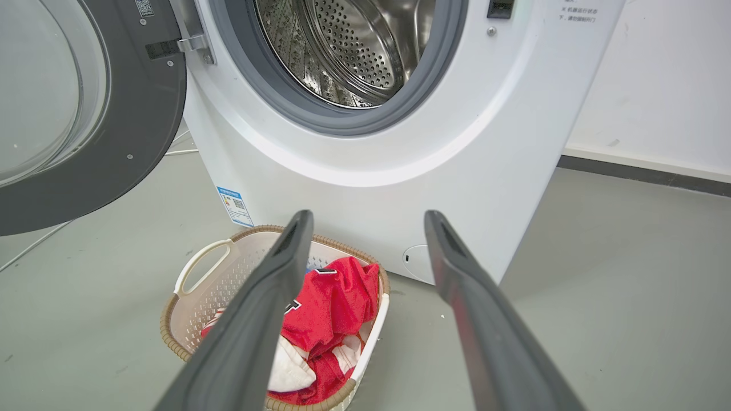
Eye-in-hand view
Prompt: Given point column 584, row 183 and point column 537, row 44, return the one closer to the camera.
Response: Pretty sure it's point column 537, row 44.

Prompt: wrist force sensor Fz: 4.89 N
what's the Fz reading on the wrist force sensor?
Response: Fz reads 4.89 N.

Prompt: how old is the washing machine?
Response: Can't tell from a photo.

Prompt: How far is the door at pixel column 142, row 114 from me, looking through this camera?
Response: Estimated at 408 mm.

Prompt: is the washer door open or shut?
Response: Open

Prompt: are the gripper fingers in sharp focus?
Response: No, the gripper fingers look blurry while the scene behind them is sharper.

